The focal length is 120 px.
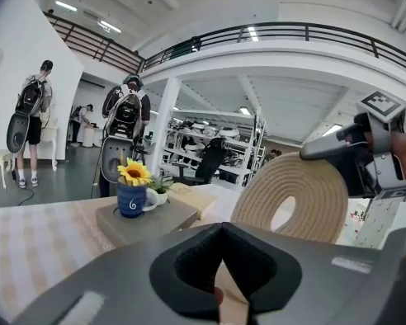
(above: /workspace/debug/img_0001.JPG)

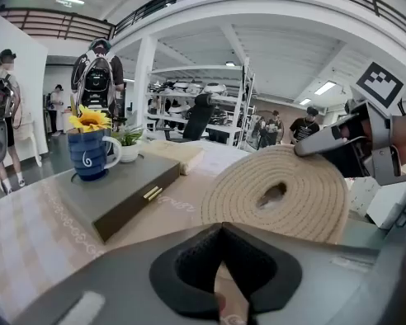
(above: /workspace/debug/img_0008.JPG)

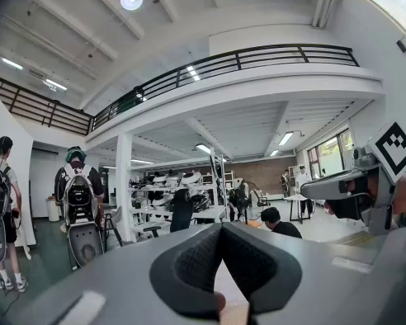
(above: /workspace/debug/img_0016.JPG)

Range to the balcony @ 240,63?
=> 185 cm
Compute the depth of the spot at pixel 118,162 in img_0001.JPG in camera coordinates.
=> 120 cm
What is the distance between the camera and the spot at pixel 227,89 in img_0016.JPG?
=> 169 cm
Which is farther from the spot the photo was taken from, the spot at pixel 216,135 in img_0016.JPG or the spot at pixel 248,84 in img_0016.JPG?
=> the spot at pixel 216,135 in img_0016.JPG
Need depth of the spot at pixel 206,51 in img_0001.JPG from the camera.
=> 187 cm
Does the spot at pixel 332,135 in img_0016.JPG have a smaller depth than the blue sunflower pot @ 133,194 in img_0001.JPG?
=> no
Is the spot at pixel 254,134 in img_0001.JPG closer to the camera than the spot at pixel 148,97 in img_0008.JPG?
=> yes
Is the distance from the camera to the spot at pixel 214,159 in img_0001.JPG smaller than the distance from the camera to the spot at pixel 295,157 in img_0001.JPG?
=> no
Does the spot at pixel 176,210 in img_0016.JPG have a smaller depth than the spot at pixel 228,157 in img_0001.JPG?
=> yes
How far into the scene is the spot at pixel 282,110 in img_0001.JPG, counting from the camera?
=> 303 cm
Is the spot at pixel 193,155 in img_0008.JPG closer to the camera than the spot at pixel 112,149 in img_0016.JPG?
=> yes
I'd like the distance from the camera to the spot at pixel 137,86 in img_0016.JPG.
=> 288 cm
